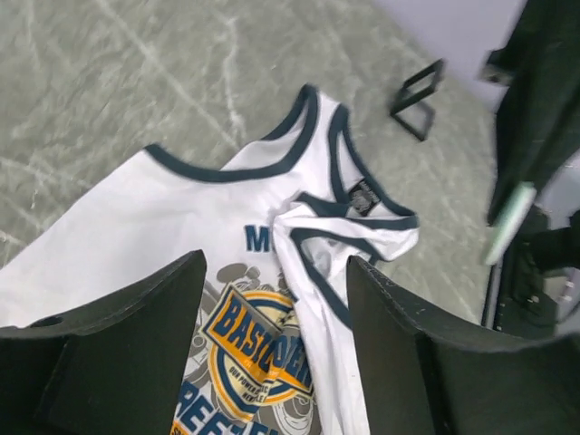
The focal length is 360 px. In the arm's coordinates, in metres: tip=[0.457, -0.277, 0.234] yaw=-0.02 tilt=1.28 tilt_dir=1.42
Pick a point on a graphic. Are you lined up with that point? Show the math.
Graphic: at (246, 362)
Spot straight below the gripper: (189, 312)
Gap right in the image ≈ 0.060 m
Gap up in the image ≈ -0.043 m
Image right, in the arm's axes = (cos(yaw), sin(yaw)) = (cos(-0.02), sin(-0.02)) = (1.000, -0.020)
Image up, in the arm's axes = (-sin(yaw), cos(yaw)) = (0.020, 1.000)
Move = gap right × image right + gap up × image up = 0.060 × (1.000, -0.020) + (-0.043) × (0.020, 1.000) = (0.059, -0.044) m
New position = tip + move = (0.457, -0.277) + (0.059, -0.044) = (0.516, -0.321) m
Length of the move = √(0.059² + (-0.044)²) = 0.074 m
Lined up (within 0.02 m)? 0.074 ≥ 0.02, so no
